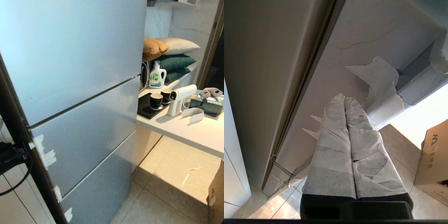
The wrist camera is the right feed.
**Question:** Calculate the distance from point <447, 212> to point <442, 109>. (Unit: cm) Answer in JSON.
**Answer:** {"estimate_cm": 80.8}

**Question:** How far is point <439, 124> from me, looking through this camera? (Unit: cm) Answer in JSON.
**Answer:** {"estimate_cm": 137.4}

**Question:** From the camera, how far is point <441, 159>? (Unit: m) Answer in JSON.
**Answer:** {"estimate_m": 1.211}

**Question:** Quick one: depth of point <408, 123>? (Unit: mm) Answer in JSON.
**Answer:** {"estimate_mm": 1548}

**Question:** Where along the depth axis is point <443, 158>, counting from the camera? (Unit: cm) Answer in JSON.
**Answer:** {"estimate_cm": 119.3}

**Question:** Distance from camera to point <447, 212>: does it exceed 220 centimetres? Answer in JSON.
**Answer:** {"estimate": false}

